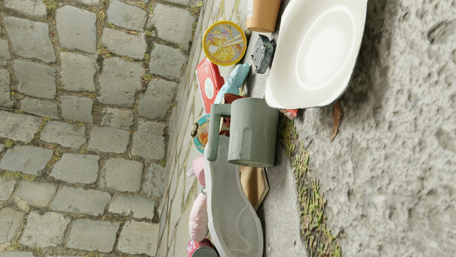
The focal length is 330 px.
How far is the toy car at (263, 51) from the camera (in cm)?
65.2
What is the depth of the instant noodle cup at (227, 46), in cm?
92.1
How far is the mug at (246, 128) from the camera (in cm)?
56.0
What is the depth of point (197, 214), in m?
0.79
